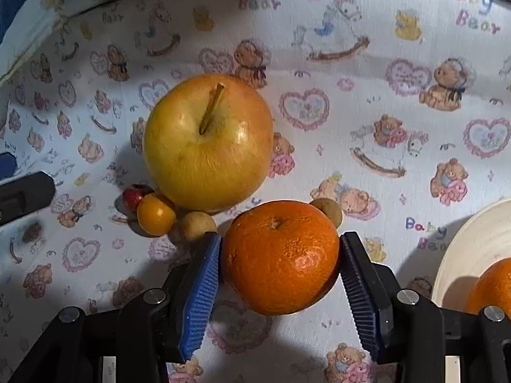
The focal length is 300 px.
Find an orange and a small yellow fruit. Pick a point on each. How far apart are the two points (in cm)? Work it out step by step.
Orange: at (279, 251), depth ≈ 10.0 cm
Small yellow fruit: at (195, 223), depth ≈ 17.3 cm
Gap across the image ≈ 5.1 cm
Depth gap = 17.3 − 10.0 = 7.3 cm
Distance = √(gap across the image² + depth gap²) = √(5.1² + 7.3²) = 8.9 cm
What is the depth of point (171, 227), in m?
0.193
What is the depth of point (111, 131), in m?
0.269
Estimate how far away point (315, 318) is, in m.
0.141
